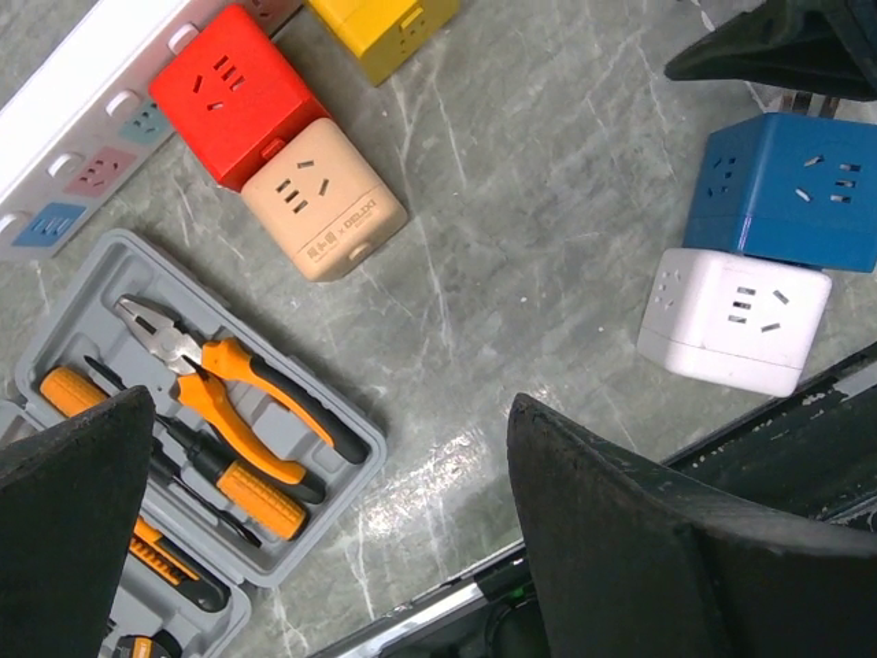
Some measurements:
(1) In this photo, with respect to the white cube at (733,314), does the yellow cube at (383,28) appear left or right?
Solution: left
(2) Please state whether the yellow cube at (383,28) is down or up from the white cube at (733,314) in the image frame.
Solution: up
(3) Name the horizontal side of the gripper, as seen in the picture, where the blue cube socket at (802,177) is.
Solution: right
(4) The blue cube socket remains still. In the picture, must the yellow cube at (383,28) travel down or up to get to it?
Solution: down
